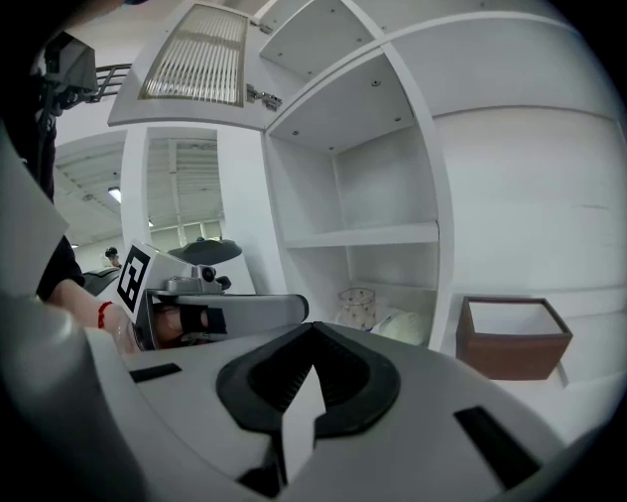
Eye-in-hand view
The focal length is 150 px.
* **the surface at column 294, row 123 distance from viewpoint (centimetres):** 24
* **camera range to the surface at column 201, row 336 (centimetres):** 9
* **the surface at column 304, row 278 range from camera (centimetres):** 34
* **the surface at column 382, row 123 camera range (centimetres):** 25
